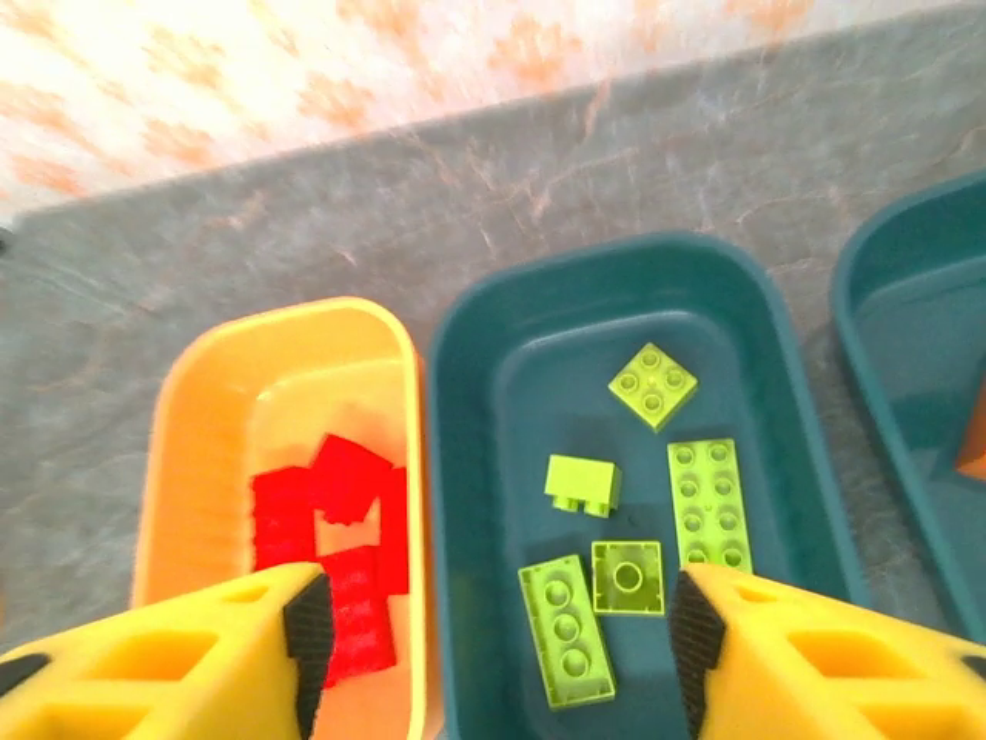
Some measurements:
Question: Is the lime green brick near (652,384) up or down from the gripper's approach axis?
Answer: down

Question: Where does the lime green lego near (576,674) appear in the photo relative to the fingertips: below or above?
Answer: below

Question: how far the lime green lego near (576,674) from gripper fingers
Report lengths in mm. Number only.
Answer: 220

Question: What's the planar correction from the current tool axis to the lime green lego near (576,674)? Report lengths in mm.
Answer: right 36 and down 180

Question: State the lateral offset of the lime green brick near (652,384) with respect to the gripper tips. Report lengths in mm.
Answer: right 77

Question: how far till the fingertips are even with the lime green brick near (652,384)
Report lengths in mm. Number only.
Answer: 200

